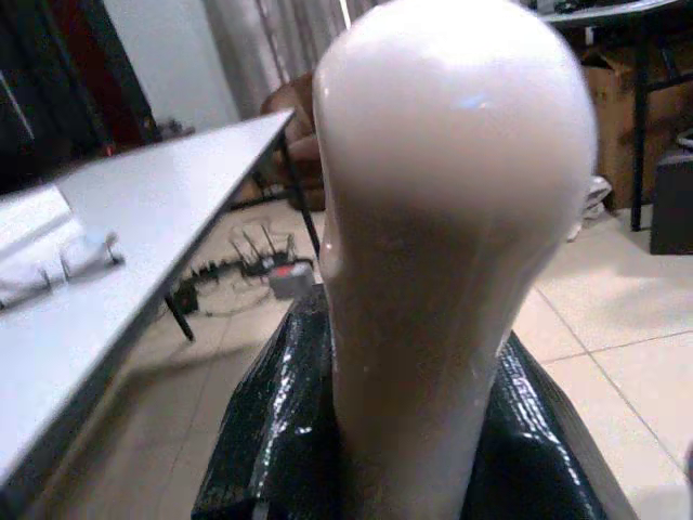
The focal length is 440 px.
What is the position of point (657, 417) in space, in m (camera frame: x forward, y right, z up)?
(0.866, 0.610, -0.312)

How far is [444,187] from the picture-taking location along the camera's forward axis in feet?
0.200

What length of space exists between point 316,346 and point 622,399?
3.501ft

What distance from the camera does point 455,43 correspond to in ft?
0.211

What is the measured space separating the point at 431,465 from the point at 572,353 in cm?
113.6

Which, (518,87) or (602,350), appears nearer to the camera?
(518,87)

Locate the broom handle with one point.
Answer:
(444,217)

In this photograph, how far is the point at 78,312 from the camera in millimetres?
393

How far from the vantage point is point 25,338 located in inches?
14.65

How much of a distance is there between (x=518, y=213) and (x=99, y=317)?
15.72 inches

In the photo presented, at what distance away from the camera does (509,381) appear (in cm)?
6.5

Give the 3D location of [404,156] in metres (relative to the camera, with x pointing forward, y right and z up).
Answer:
(0.062, 0.008, 0.014)

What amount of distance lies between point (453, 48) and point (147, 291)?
1.323 feet

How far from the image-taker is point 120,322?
14.30 inches

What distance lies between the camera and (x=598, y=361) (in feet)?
3.315

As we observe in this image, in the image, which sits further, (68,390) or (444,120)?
(68,390)

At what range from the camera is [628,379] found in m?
0.950
